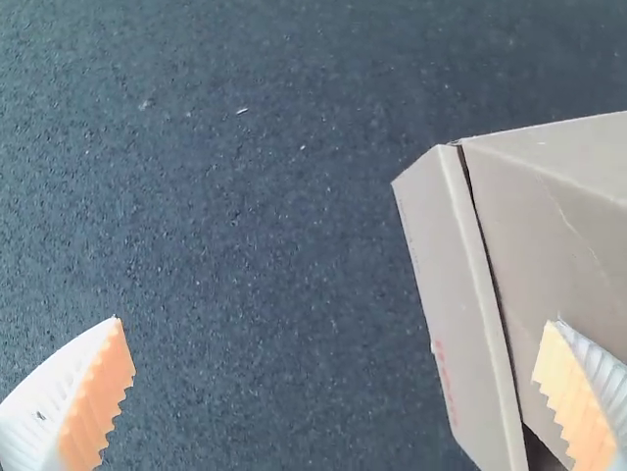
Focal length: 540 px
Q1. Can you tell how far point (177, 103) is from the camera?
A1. Looks like 23.5 centimeters.

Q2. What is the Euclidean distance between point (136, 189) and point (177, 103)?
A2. Roughly 4.4 centimeters.

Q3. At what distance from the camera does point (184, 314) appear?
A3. Depth: 23.3 centimeters.

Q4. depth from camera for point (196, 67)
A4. About 23.6 centimeters.

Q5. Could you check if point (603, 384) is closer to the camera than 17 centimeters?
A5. yep

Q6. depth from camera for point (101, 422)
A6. Around 10.2 centimeters.

